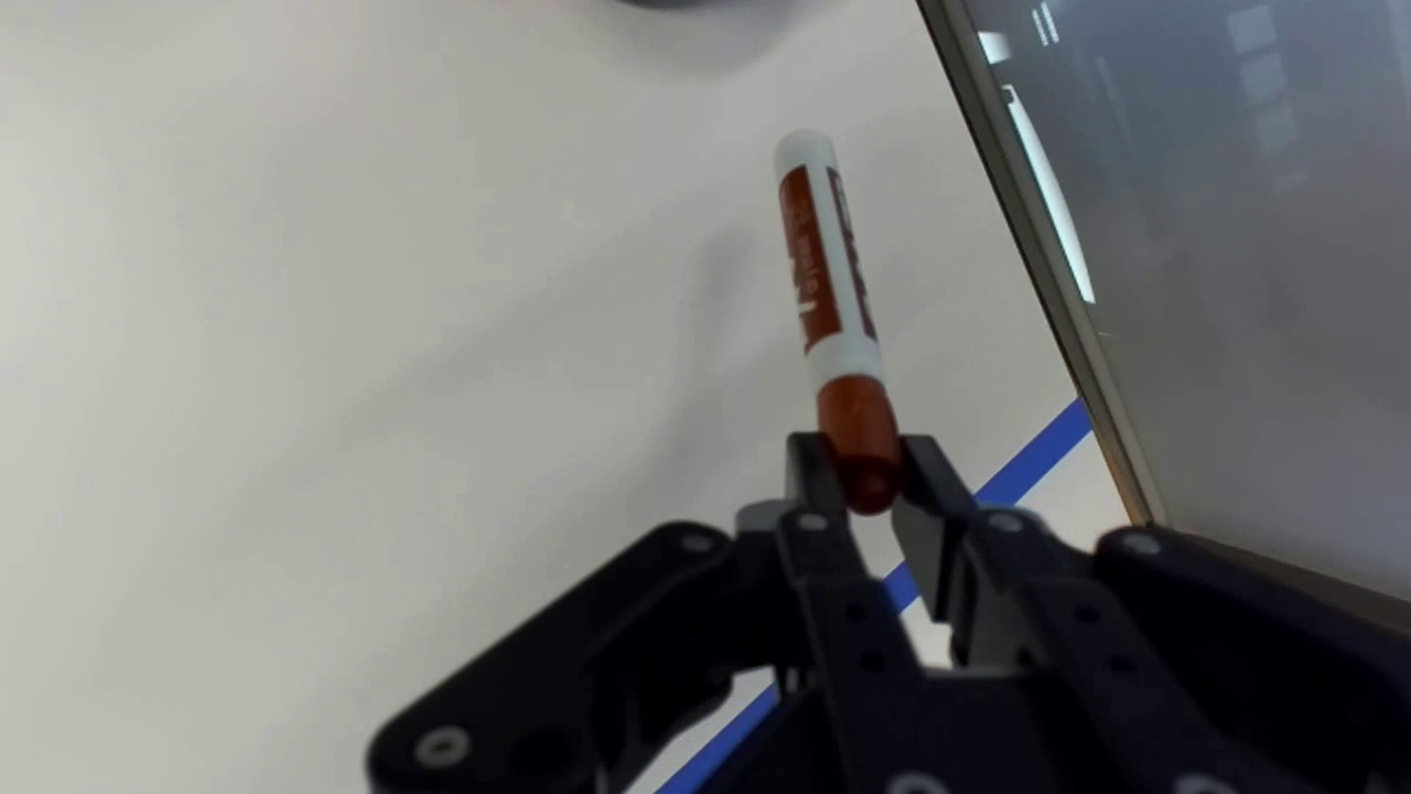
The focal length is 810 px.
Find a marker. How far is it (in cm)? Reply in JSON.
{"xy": [830, 293], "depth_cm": 19.4}
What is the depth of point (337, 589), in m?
0.294
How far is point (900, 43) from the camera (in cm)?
35.7
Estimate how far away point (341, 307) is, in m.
0.279
